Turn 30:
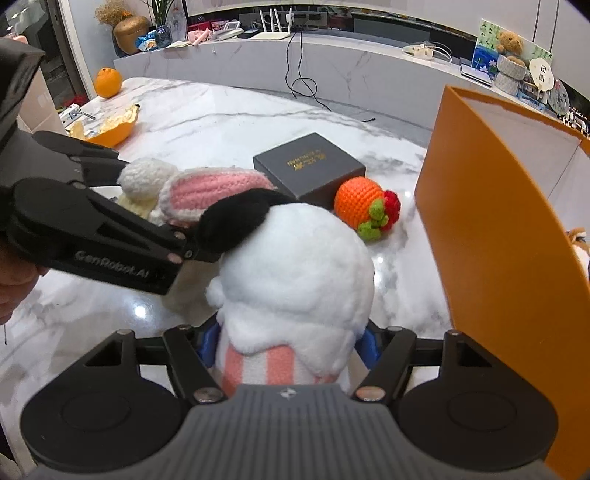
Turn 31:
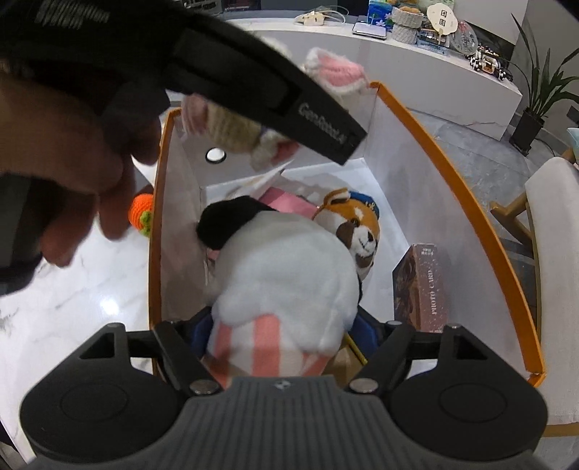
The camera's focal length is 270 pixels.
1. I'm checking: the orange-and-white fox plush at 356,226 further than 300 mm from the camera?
Nope.
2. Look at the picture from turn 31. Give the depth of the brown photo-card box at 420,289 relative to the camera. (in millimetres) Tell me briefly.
About 177 mm.
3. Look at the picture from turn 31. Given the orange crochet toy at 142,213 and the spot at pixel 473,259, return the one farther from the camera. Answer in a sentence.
That's the orange crochet toy at 142,213.
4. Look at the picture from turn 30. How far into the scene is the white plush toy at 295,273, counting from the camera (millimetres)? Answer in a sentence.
It's 92 mm away.
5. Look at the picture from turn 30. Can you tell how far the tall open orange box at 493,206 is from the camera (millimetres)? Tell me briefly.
110 mm, roughly.
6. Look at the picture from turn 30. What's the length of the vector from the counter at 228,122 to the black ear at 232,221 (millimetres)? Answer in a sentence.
I'd say 277 mm.
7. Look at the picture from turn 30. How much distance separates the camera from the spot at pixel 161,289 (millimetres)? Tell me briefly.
Close to 118 mm.
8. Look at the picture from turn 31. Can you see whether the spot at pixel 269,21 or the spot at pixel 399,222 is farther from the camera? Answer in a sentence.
My answer is the spot at pixel 269,21.
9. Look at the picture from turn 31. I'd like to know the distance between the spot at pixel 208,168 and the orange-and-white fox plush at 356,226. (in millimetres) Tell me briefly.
About 174 mm apart.
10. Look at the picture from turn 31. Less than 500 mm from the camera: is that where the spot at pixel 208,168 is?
Yep.
